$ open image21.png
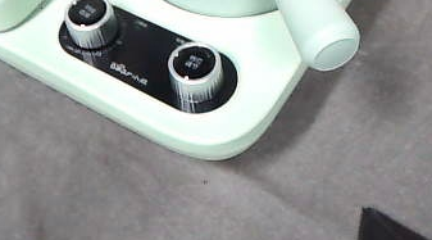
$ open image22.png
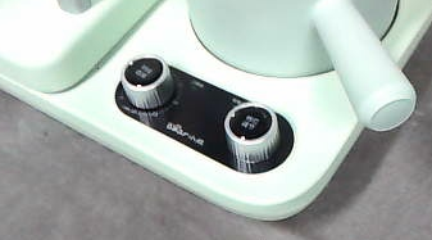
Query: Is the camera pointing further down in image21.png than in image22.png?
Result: yes
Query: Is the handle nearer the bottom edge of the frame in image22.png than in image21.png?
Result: yes
